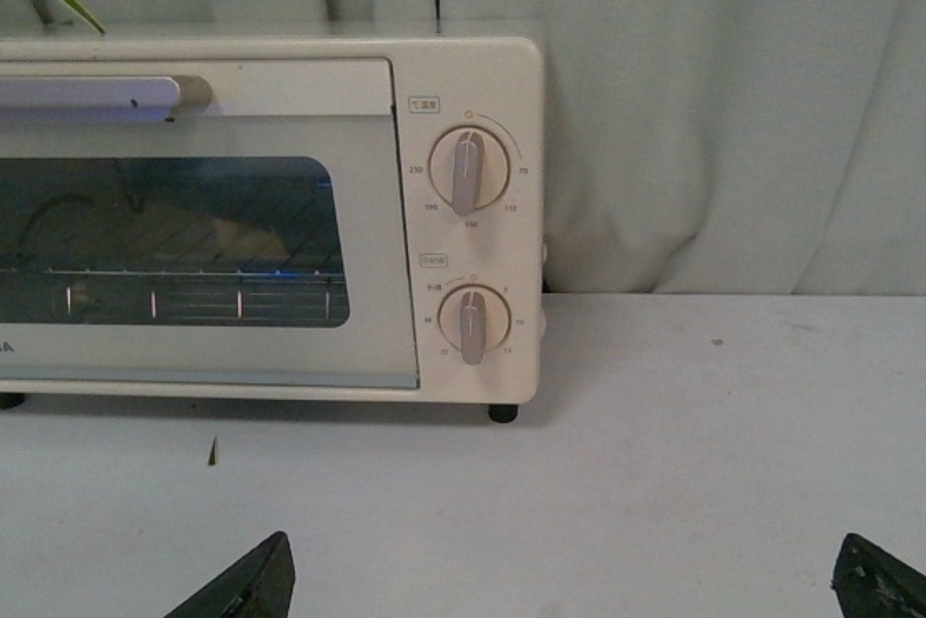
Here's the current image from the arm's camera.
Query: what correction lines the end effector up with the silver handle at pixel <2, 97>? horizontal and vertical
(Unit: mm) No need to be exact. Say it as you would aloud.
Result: two hundred seventeen millimetres left, forty-two millimetres up
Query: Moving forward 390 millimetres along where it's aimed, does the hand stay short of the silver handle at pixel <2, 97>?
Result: no
